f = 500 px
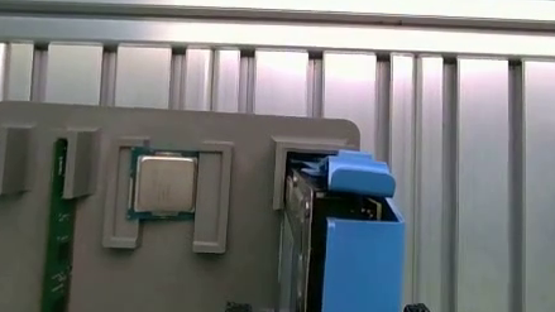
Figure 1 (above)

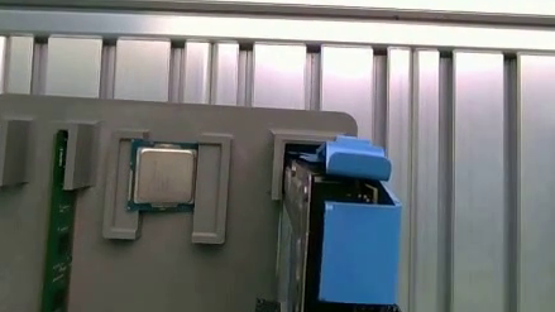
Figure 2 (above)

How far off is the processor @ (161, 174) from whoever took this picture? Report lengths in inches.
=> 10.4
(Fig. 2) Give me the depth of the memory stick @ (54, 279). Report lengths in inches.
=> 9.9
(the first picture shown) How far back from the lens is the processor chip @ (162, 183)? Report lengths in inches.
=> 10.3
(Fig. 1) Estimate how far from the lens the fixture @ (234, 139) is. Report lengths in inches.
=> 10.8
